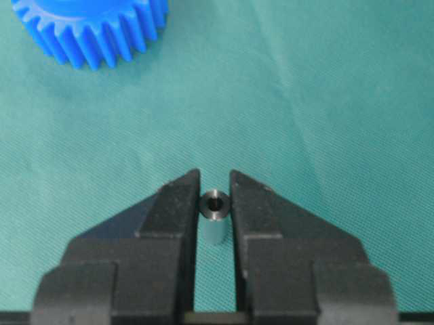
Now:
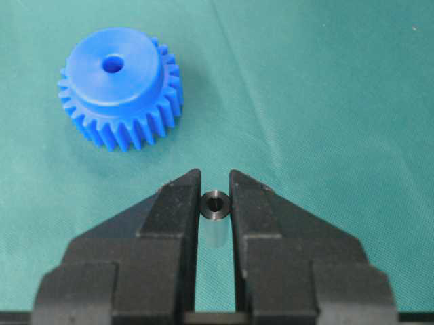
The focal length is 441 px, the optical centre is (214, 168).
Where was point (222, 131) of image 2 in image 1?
[217, 43]
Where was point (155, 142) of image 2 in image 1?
[133, 58]
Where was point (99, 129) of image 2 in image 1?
[58, 34]
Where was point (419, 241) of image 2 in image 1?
out of view
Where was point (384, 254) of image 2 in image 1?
[422, 192]
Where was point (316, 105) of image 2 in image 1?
[335, 13]
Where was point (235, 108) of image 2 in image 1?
[234, 16]
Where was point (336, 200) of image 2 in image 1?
[360, 127]
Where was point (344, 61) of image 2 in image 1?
out of view
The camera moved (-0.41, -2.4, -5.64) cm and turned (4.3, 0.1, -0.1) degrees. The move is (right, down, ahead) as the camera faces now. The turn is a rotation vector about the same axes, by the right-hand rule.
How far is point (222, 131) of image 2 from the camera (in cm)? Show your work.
Match in image 1: (217, 43)
Lens distortion: small
Without the rotation = (217, 43) rotated by (-4.3, -0.1, 0.1) degrees = (216, 78)
Shift in y = 78 − 131 = -53 px
Pixels from centre = 78 − 168 = -90 px
Depth = (focal length × move down − pixels from centre × move ahead) / shift = (441 × (-2.4) − (-90) × (-5.64)) / (-53) = (-1058.4 − 507.6) / (-53) = -1566 / (-53) = 29.5 cm
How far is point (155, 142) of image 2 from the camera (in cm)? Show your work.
Match in image 1: (133, 58)
Lens distortion: small
Without the rotation = (133, 58) rotated by (-4.3, -0.1, 0.1) degrees = (134, 92)
Shift in y = 92 − 142 = -50 px
Pixels from centre = 92 − 168 = -76 px
Depth = (focal length × move down − pixels from centre × move ahead) / shift = (441 × (-2.4) − (-76) × (-5.64)) / (-50) = (-1058.4 − 428.64) / (-50) = -1487.04 / (-50) = 29.7 cm
